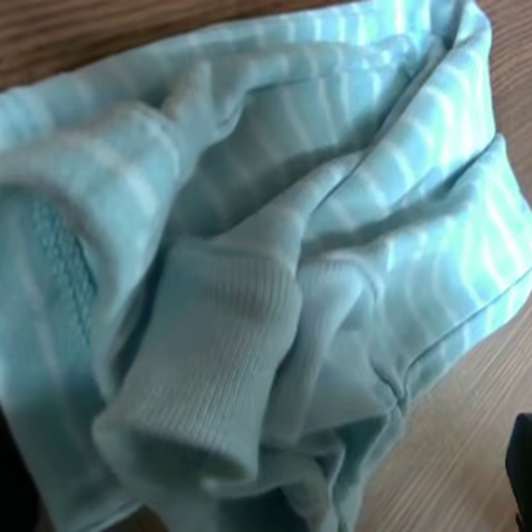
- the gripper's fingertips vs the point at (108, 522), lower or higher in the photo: higher
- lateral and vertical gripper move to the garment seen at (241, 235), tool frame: left 0.6 centimetres, up 3.9 centimetres
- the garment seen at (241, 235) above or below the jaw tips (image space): above
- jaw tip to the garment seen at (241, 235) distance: 4.1 centimetres
